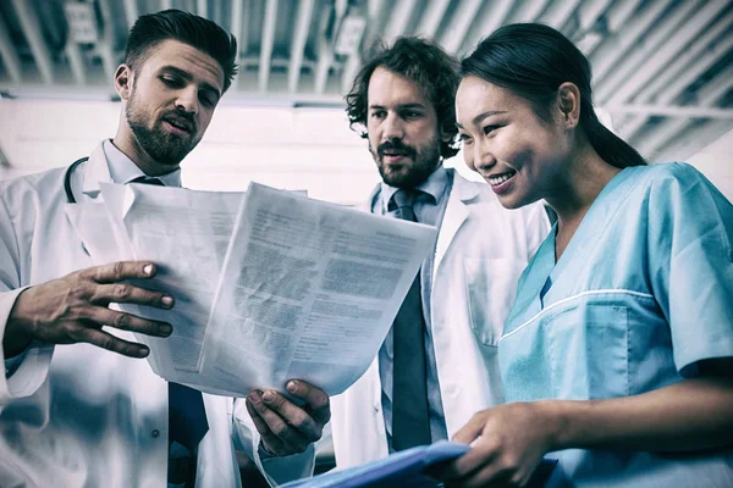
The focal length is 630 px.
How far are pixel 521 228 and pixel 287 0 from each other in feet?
6.35

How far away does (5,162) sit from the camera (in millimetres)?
3680

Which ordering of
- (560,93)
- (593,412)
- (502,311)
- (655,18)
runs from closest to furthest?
(593,412), (560,93), (502,311), (655,18)

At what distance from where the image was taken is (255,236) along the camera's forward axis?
833 millimetres

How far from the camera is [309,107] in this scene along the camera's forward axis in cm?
388

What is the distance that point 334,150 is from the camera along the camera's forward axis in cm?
398

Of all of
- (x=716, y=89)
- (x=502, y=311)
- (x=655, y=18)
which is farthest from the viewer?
(x=716, y=89)

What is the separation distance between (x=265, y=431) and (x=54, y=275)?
1.65ft

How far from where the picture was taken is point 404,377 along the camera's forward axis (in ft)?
4.99

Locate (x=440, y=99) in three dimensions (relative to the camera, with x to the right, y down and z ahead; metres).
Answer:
(0.23, -0.45, 1.97)

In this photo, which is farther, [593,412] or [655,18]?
[655,18]

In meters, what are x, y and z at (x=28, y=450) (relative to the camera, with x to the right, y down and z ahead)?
(-0.56, 0.34, 1.03)

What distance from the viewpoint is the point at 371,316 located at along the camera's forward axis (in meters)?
0.95

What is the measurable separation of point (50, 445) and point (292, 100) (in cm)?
290

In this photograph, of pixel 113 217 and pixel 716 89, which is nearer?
pixel 113 217

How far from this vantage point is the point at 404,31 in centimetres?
320

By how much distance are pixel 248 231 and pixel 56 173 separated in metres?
0.73

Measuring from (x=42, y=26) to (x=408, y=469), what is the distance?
129 inches

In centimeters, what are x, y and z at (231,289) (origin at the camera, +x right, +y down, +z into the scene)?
(-19, 6, 86)

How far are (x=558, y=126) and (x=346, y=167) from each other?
9.85ft

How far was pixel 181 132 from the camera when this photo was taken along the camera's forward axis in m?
1.44

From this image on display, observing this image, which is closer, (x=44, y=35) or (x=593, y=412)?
(x=593, y=412)

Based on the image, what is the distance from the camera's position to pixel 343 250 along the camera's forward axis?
2.85ft
